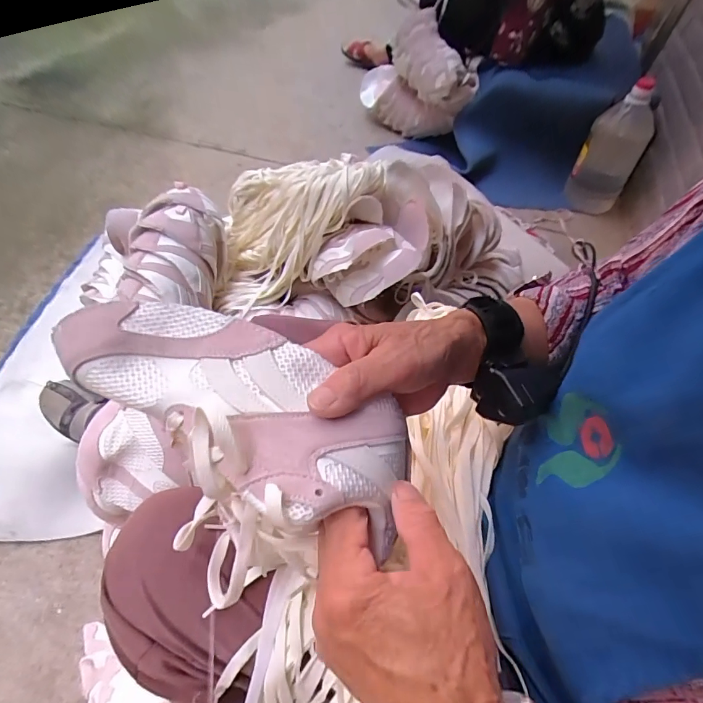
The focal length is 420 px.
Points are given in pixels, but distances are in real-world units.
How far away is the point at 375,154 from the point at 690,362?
5.182ft

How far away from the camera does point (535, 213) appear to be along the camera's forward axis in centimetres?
134.6

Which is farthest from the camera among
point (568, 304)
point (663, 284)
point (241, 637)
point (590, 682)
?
point (568, 304)

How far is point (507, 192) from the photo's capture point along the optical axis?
1.583m

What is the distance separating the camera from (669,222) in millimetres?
292

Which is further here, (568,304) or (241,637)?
(568,304)

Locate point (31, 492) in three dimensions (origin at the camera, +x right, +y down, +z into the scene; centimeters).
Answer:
(-52.8, 23.3, 69.5)

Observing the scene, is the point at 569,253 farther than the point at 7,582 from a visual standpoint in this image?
Yes

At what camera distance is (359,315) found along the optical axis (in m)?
0.867

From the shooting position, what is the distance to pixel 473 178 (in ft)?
4.726

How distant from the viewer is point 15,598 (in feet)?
2.077

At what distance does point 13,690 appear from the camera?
22.45 inches

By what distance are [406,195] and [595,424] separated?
0.626 m

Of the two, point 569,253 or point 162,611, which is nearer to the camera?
point 162,611

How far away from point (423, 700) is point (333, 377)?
14.5cm

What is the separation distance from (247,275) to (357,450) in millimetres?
701

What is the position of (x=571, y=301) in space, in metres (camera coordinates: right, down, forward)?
(0.170, -0.039, 0.326)

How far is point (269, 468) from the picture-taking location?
0.213 m

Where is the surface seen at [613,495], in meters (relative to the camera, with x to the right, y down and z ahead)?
(0.141, 0.078, 0.228)

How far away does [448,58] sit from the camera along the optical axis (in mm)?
1289

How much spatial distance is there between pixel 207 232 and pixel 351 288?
0.286m

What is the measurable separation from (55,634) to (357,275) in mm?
713

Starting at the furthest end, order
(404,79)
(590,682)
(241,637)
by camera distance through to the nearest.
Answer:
1. (404,79)
2. (241,637)
3. (590,682)
